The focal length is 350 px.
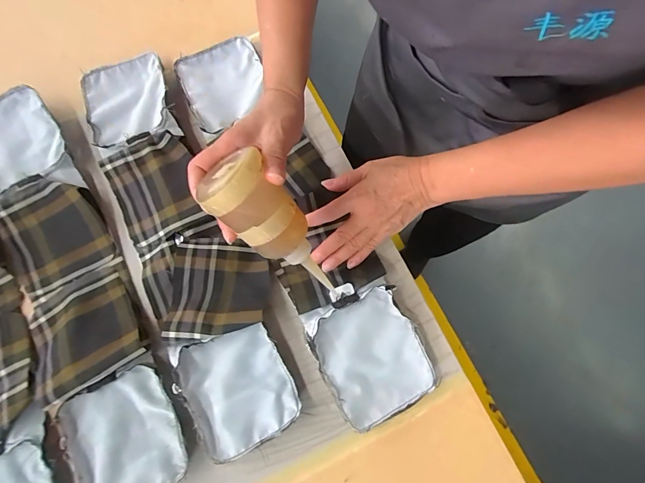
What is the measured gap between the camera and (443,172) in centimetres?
36.7

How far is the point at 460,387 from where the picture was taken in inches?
15.73

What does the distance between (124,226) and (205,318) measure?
6.51 inches

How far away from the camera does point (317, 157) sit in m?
0.469

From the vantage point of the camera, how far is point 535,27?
190mm

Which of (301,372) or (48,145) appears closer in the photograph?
(301,372)

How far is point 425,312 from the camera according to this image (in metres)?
0.420

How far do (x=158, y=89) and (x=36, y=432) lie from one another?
0.439 meters

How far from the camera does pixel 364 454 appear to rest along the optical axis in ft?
1.272

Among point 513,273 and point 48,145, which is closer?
point 48,145

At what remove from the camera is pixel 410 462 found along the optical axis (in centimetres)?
38.5

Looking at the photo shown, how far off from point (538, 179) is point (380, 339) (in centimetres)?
22.8

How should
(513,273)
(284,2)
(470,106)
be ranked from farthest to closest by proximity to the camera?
(513,273) → (470,106) → (284,2)

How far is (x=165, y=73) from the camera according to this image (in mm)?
485

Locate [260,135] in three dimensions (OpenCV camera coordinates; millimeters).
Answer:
(-58, -98, 322)

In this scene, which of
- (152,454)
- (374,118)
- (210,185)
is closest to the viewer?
(210,185)

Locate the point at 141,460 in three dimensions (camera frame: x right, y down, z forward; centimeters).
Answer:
(-19.1, 23.2, 36.9)

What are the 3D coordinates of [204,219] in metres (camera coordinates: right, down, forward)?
(-0.150, -0.029, 0.442)

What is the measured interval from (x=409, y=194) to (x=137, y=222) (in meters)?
0.340

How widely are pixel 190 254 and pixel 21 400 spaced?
9.09 inches

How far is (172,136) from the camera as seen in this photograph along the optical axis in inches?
17.46

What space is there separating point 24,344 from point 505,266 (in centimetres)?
128.7
